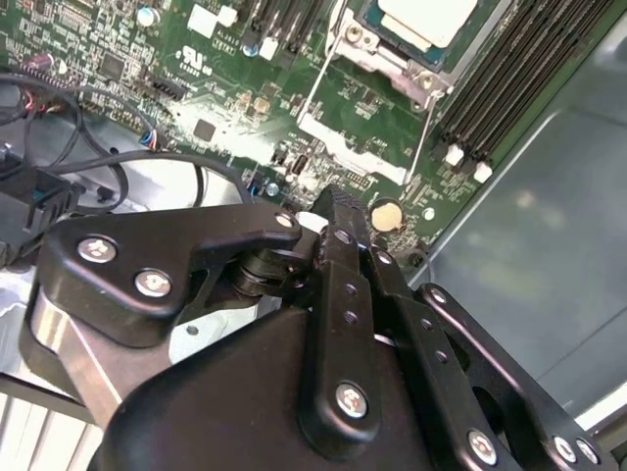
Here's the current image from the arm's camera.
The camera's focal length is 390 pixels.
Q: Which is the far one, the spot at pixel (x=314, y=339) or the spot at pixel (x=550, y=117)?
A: The spot at pixel (x=550, y=117), by depth.
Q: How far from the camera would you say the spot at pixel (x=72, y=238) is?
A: Around 68 mm.
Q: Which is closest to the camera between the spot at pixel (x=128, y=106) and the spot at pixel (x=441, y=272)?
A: Going with the spot at pixel (x=128, y=106).
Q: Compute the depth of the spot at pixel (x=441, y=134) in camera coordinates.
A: About 213 mm from the camera.
